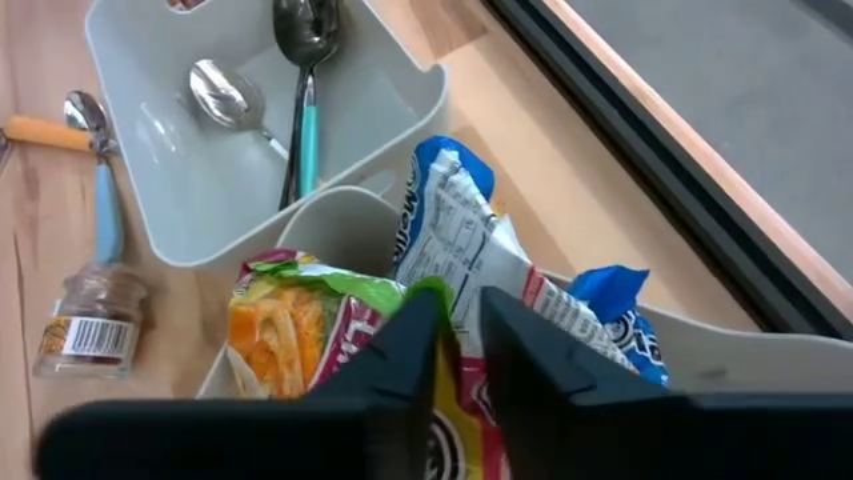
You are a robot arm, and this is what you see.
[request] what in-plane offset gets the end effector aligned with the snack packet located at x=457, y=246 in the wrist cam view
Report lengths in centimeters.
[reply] left by 0.1 / up by 0.8
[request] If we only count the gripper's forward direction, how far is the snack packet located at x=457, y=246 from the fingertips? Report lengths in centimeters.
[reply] 2.3
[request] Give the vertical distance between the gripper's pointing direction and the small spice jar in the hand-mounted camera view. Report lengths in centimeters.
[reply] down by 6.8
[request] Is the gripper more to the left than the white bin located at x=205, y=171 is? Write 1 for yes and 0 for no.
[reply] 0
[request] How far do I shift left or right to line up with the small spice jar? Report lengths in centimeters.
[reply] left by 17.9
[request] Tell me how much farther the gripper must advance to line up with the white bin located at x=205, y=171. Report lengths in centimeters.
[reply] 17.9
